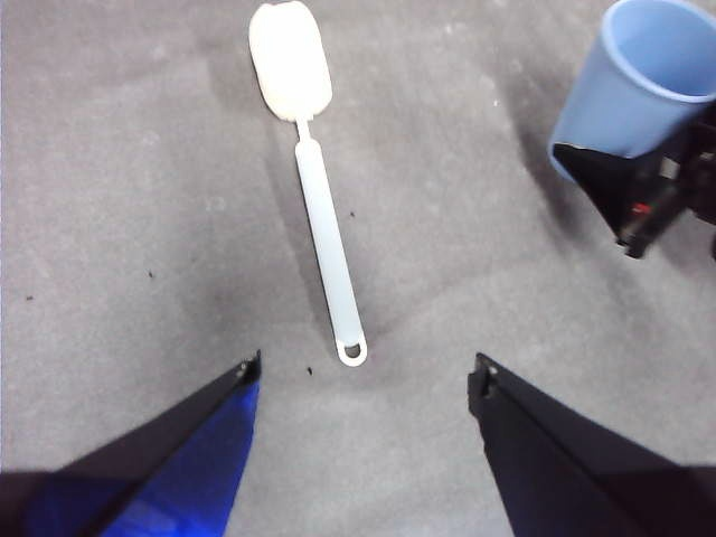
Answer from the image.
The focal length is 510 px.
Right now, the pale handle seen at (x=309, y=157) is 26 cm from the gripper tips.
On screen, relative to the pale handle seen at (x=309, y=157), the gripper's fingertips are lower.
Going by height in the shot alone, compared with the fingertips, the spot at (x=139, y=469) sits lower.
